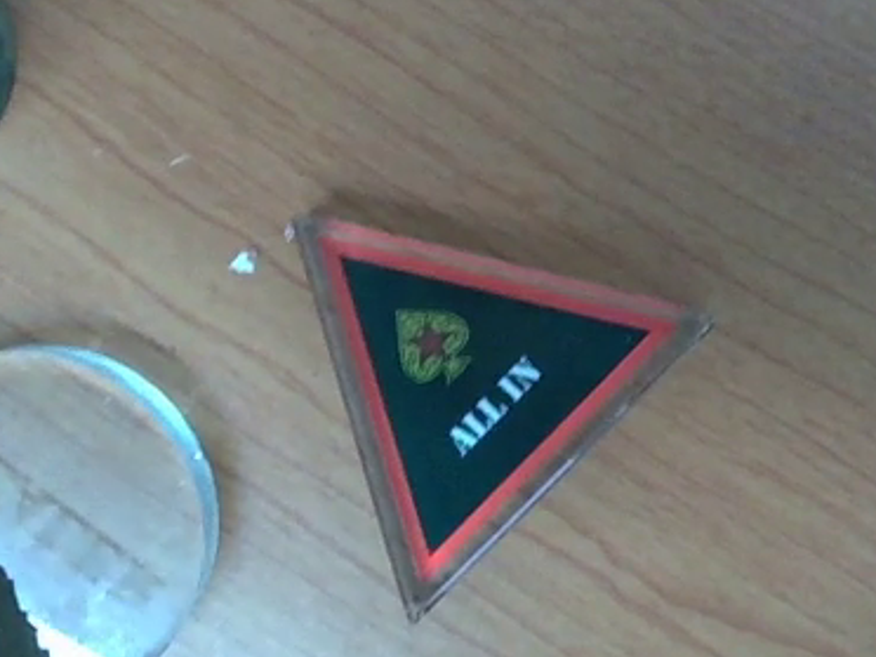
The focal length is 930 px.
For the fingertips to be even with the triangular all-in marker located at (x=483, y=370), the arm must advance 61 millimetres.
